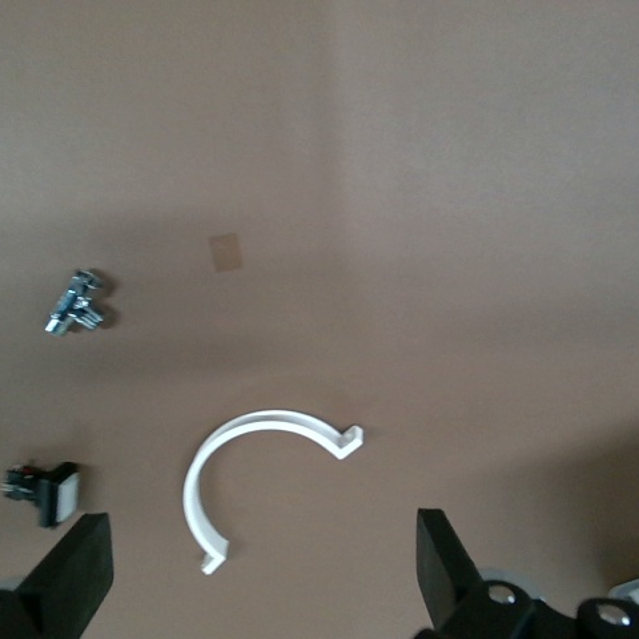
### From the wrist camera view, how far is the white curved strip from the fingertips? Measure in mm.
About 289 millimeters.

